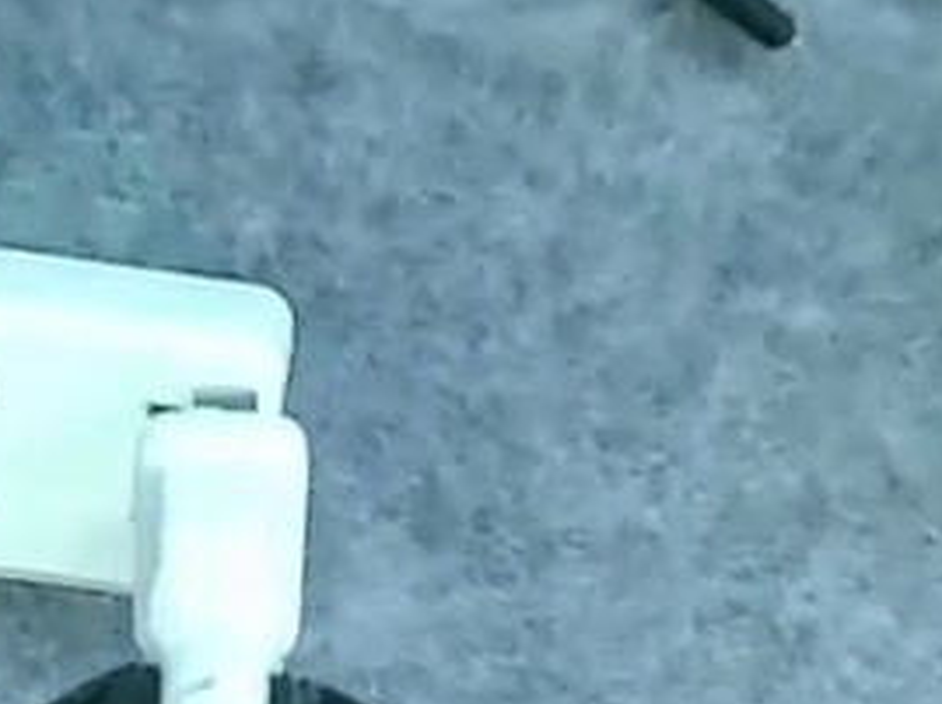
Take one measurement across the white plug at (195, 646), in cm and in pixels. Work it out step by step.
Actual size ≈ 1.3 cm
Edges: (141, 646), (292, 646)
Size in pixels = 292 − 141 = 151 px
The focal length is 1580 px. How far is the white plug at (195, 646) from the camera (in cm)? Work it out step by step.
Distance from the camera = focal length × actual size / size in pixels = 1580 × 1.3 / 151 = 13.6 cm
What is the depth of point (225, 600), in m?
0.130
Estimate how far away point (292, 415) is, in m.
0.170
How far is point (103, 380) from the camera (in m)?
0.151
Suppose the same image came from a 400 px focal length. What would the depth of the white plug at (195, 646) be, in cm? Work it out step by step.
Distance from the camera = focal length × actual size / size in pixels = 400 × 1.3 / 151 = 3.4 cm
